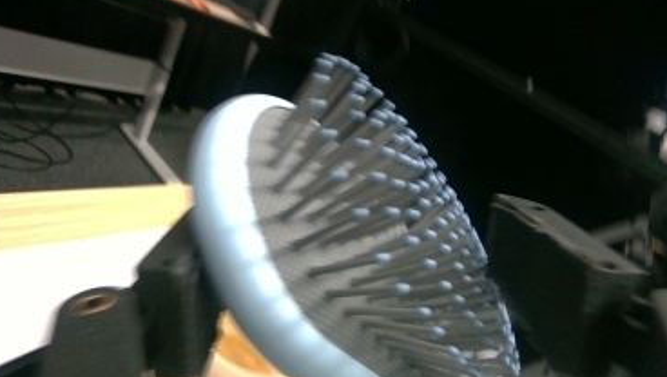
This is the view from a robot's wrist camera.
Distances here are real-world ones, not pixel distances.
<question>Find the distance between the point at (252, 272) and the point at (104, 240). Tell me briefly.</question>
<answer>About 1.1 feet.</answer>
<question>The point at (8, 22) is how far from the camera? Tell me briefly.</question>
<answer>Roughly 4.2 feet from the viewpoint.</answer>
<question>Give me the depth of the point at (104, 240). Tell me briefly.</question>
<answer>About 1.2 feet from the camera.</answer>
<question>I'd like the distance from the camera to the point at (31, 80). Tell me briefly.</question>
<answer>About 5.4 feet from the camera.</answer>
